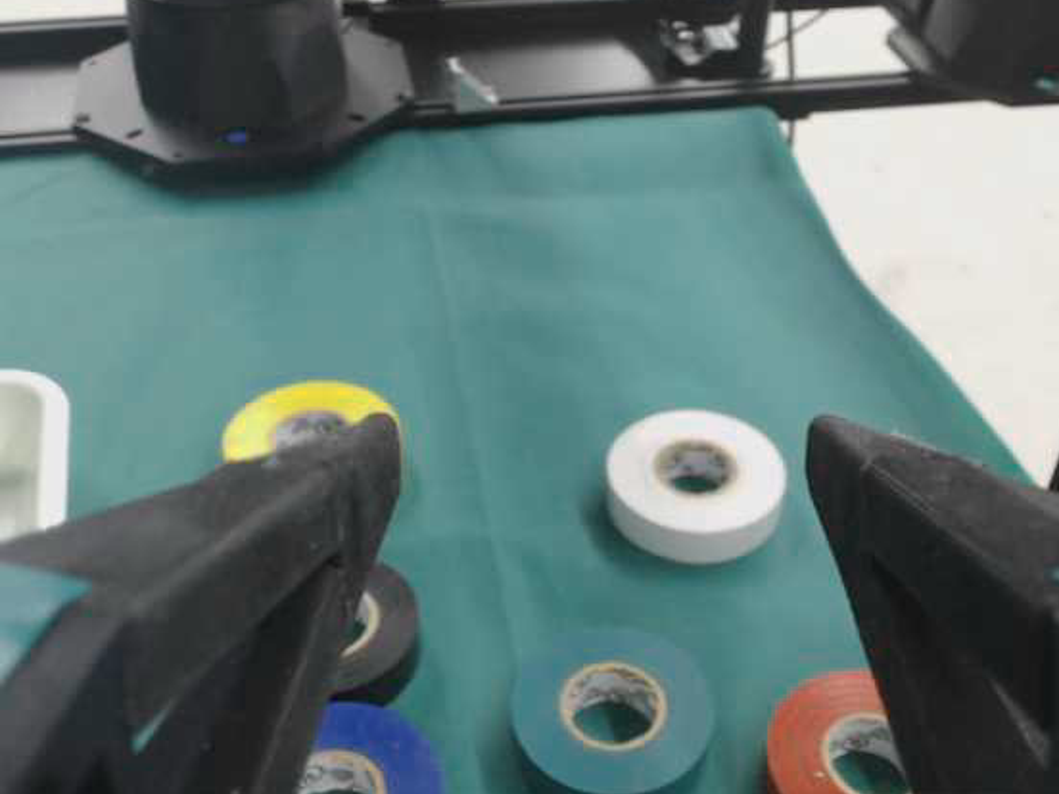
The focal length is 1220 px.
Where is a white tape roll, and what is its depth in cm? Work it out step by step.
Position in the image: (697, 480)
Edge pixels: (607, 487), (785, 487)
Size in the image = 785 - 607 = 178 px
True size ≈ 7.5 cm
Distance from the camera = focal length · true size / size in the image = 1220 · 7.5 / 178 = 51.4 cm
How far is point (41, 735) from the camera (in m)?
0.09
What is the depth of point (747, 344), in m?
0.62
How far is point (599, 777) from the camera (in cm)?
40.2
